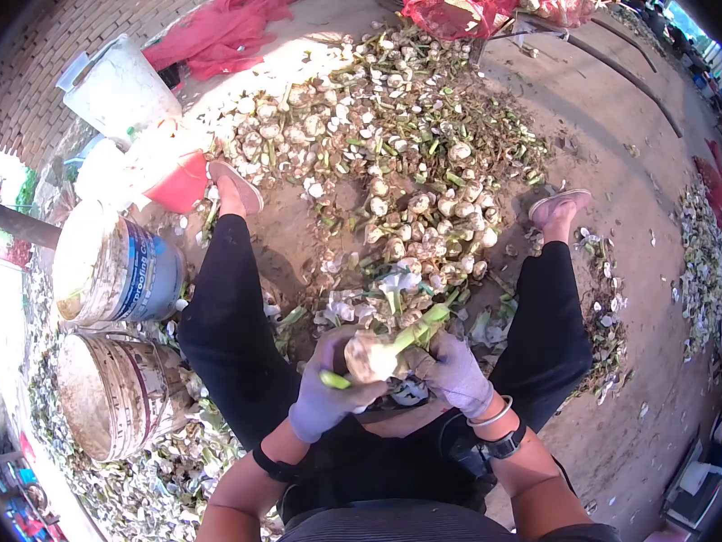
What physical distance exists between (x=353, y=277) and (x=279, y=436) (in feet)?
1.455

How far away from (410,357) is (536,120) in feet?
3.551

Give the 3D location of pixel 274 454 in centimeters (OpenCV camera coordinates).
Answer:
(-11.2, 23.5, 29.0)

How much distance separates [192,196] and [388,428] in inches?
33.48

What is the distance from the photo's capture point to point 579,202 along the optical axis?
2.182 feet

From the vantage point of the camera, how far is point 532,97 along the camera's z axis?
0.870 metres

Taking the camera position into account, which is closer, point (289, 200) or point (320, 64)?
point (289, 200)

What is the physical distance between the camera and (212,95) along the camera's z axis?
89.1 centimetres

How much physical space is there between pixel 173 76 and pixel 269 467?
1.624 m

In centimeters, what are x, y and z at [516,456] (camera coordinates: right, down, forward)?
(20.9, 24.7, 26.8)

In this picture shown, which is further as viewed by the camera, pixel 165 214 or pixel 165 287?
pixel 165 214

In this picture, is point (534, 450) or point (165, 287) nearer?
point (534, 450)

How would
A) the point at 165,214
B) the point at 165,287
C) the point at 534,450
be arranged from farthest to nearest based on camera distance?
the point at 165,214 → the point at 165,287 → the point at 534,450

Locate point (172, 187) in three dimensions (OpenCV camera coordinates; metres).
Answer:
(-0.542, -0.243, 0.644)

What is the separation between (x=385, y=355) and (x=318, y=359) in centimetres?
7.8

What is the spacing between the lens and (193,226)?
2.600 ft

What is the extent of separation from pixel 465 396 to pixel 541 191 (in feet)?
2.586

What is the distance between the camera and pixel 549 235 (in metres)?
0.640

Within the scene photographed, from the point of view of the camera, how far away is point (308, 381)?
30.9cm

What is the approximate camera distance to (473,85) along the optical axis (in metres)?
0.858

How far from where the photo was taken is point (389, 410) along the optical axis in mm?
642

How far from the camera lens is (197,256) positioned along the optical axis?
77.9 centimetres

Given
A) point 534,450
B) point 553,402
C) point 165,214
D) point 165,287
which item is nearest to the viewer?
point 534,450
